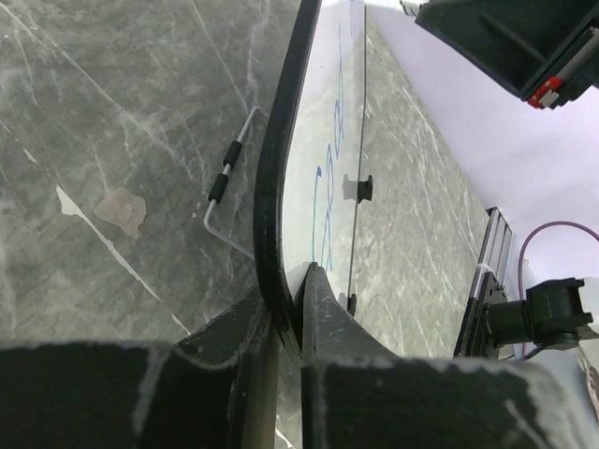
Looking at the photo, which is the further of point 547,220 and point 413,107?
point 547,220

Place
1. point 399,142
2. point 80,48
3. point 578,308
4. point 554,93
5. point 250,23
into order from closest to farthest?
point 554,93 → point 80,48 → point 250,23 → point 578,308 → point 399,142

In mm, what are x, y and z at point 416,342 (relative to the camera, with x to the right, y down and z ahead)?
(143, 145, 489)

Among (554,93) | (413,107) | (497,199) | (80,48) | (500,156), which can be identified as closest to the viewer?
(554,93)

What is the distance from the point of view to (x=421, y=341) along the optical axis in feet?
1.625

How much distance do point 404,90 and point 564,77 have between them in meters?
0.483

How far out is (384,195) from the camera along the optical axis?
21.19 inches

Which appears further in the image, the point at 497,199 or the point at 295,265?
the point at 497,199

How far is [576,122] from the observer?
666 mm

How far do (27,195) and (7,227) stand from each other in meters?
0.024

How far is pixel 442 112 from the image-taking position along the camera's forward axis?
0.738 m

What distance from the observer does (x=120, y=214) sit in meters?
0.287

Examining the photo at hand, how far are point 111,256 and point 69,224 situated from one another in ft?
0.110

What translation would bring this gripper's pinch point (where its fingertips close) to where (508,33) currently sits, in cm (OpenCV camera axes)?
(12.4, -13.0, 8.2)

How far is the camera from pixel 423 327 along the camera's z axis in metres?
0.509

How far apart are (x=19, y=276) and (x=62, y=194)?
0.059m

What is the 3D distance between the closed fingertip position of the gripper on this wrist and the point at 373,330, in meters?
0.318

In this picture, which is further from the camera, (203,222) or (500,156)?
(500,156)

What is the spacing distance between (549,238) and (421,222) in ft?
1.304

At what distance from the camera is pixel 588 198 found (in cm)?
72.5

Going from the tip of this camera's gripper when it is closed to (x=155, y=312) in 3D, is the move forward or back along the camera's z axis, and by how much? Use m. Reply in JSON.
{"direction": "forward", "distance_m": 0.137}

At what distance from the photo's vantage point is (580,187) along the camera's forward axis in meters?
0.720

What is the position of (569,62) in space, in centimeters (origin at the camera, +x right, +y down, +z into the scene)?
(15.2, -9.1, 22.0)

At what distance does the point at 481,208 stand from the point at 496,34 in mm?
584

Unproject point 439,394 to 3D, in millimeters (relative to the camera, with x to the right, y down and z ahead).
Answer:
(11, 13, 31)

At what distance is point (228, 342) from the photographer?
7.9cm

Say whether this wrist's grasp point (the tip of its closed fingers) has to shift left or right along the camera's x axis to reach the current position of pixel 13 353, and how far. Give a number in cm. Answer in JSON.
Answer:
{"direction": "left", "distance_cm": 2.3}
